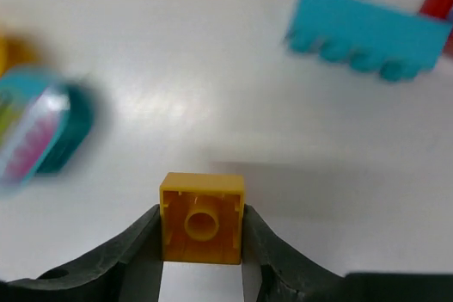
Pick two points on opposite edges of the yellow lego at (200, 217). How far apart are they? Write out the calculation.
Actual size ~ 3.6 cm
Endpoints: (199, 261), (203, 174)
Apparent size = sqrt((203 - 199)**2 + (261 - 174)**2) = 87 px
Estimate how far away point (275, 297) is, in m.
0.058
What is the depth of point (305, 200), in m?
0.178
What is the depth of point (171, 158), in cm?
17.8
